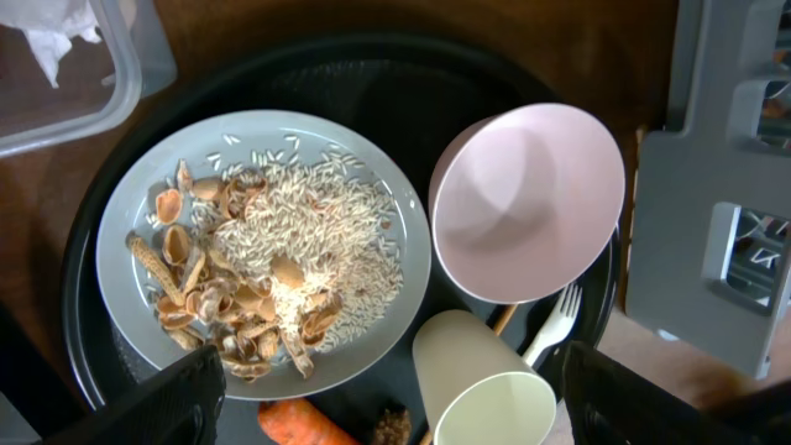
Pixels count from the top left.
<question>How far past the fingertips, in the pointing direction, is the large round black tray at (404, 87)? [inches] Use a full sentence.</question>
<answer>Along the tool axis, the large round black tray sits beyond the tool tip by 6.9 inches.</answer>
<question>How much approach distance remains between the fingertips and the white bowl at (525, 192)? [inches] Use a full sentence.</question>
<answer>In the pointing direction, the distance still to close between the jaws and the white bowl at (525, 192) is 7.3 inches.</answer>
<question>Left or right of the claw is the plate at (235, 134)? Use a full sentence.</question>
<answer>Compared with the jaws, the plate at (235, 134) is off to the left.</answer>
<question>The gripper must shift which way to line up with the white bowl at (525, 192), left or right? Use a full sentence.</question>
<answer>To grasp the white bowl at (525, 192), the jaws have to slide right.</answer>
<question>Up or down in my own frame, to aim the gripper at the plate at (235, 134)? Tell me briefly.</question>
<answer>Go up.</answer>
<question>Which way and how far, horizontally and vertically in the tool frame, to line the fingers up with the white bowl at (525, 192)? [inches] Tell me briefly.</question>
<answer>Go 3.5 inches to the right and 1.2 inches down.</answer>
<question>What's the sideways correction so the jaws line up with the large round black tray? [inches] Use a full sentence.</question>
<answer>The lateral shift required before the jaws line up with the large round black tray is 0.2 inches to the right.</answer>
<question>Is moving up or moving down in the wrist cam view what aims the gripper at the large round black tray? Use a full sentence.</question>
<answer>To point straight at the large round black tray, the robot's hand shifts in its camera picture up.</answer>
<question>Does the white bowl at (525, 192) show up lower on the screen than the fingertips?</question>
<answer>No.</answer>
